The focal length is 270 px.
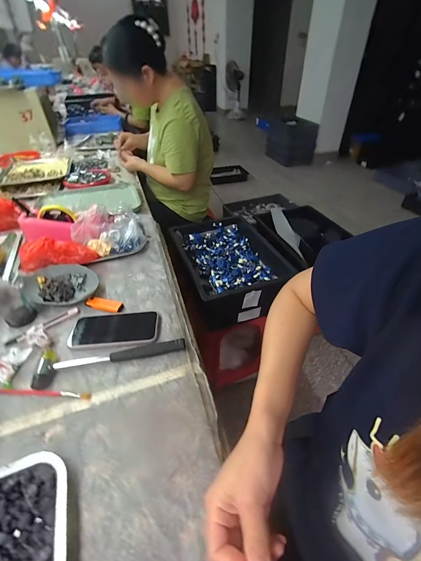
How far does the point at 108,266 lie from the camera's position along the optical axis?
0.688 m

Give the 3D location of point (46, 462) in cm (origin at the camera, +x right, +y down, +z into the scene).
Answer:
(-21.0, 23.4, 36.5)

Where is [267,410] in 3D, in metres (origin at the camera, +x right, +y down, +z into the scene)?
(0.061, 0.138, 0.291)

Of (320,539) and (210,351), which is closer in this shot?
(320,539)

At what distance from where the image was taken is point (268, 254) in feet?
3.020

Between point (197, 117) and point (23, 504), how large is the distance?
114.2 centimetres

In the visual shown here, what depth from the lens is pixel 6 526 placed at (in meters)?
0.325

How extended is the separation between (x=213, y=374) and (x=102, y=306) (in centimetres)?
64.3

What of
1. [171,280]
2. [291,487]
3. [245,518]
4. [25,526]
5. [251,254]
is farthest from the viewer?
[251,254]

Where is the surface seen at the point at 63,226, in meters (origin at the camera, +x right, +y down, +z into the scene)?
(-0.368, -0.138, 0.704)

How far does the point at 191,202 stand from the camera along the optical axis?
123.7cm

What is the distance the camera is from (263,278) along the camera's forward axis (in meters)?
0.885

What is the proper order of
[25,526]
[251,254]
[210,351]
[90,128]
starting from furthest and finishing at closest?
[90,128] > [210,351] > [251,254] > [25,526]

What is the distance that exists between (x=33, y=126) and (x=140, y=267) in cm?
132.1

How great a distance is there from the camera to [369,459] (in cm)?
21.8

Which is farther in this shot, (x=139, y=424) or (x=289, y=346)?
(x=139, y=424)

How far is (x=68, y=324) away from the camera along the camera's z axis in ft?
1.834

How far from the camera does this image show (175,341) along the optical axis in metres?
0.507

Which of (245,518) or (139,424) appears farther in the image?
(139,424)

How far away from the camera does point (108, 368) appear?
48.2 centimetres

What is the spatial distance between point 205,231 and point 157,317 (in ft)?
1.942

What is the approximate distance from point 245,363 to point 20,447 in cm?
81.6

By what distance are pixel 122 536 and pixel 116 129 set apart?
1.971m
